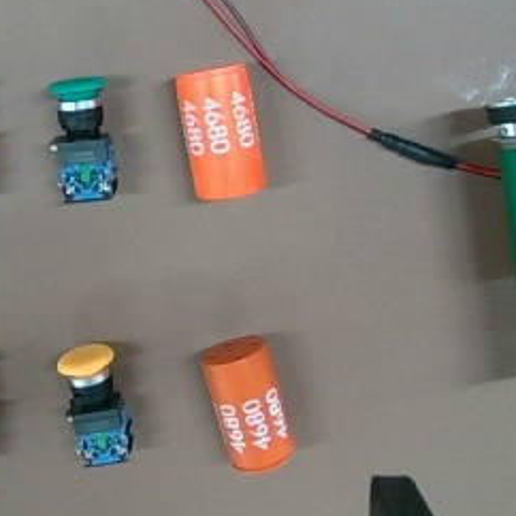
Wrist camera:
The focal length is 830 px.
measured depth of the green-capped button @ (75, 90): 516 mm
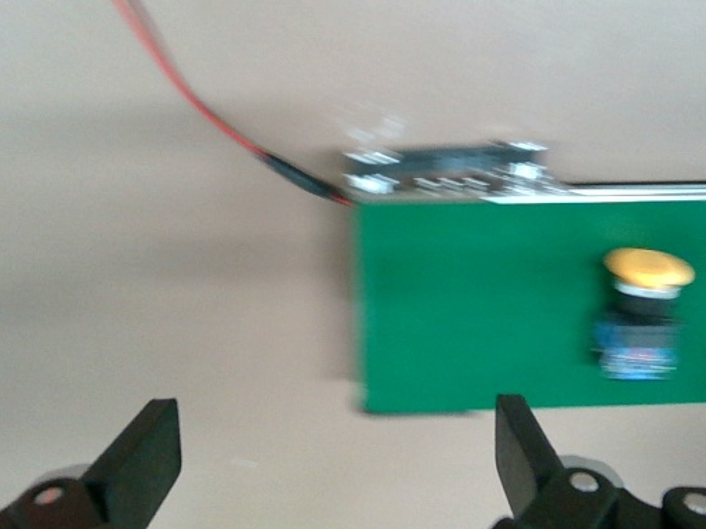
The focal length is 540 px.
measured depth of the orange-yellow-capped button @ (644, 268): 323 mm
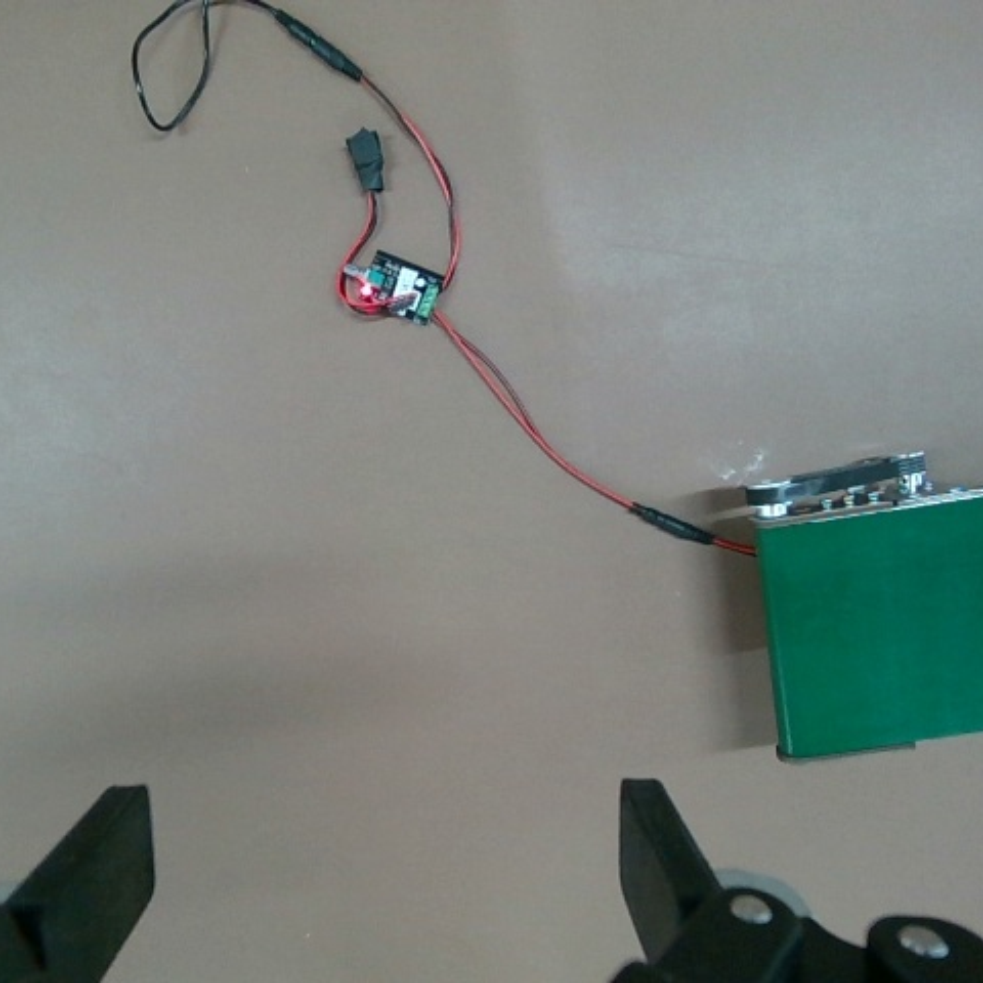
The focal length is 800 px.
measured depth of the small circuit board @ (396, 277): 525 mm
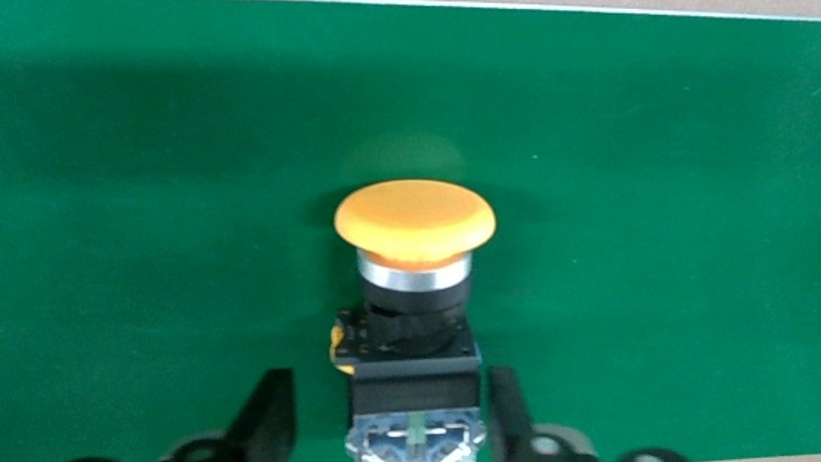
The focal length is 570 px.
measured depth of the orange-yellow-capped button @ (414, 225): 139 mm
